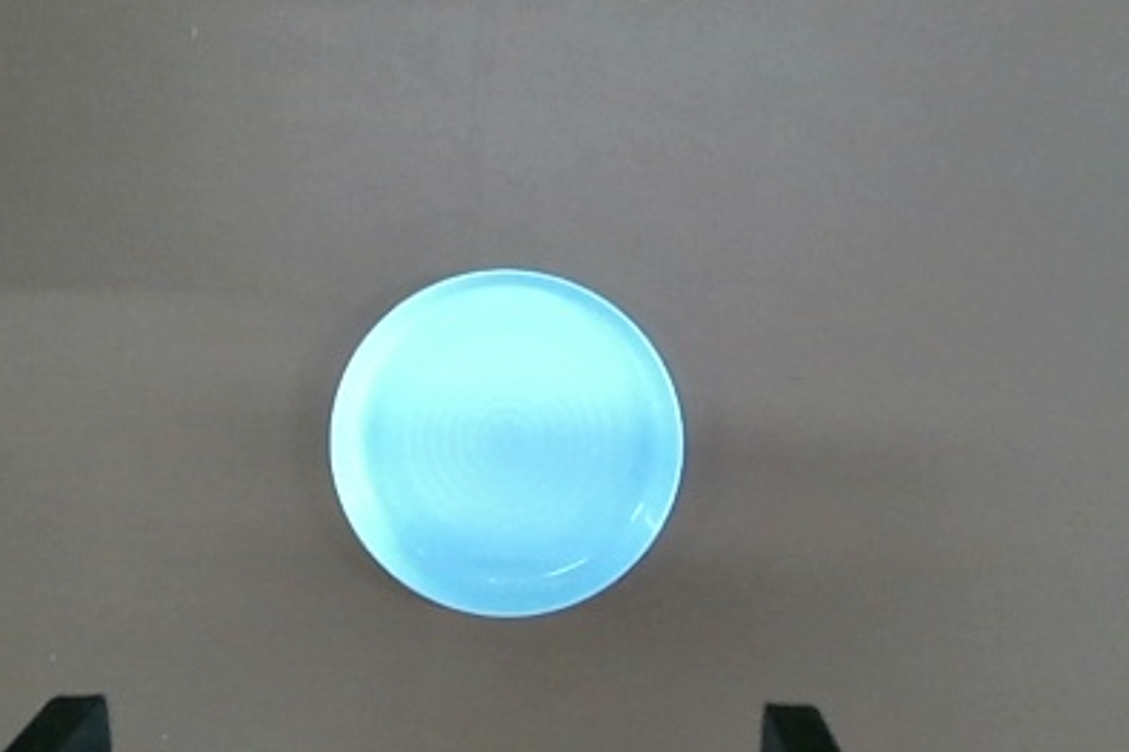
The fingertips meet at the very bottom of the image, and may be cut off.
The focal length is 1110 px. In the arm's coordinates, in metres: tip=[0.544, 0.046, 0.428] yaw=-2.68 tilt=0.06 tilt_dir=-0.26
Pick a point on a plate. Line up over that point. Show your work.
Plate: at (504, 416)
Spot straight below the gripper: (531, 379)
Gap right in the image: about -0.014 m
Gap up in the image: about -0.020 m
Image right, in the arm's axes = (cos(yaw), sin(yaw)) = (cos(-2.68), sin(-2.68)) = (-0.895, -0.445)
Image up, in the arm's axes = (-sin(yaw), cos(yaw)) = (0.445, -0.895)
Move = gap right * image right + gap up * image up = -0.014 * (-0.895, -0.445) + (-0.020) * (0.445, -0.895) = (0.004, 0.024) m
Goal = tip + move = (0.544, 0.046) + (0.004, 0.024) = (0.548, 0.070) m
Distance to move = sqrt(0.004^2 + 0.024^2) = 0.024 m
Already lined up (within 0.02 m)? 0.024 >= 0.02, so no
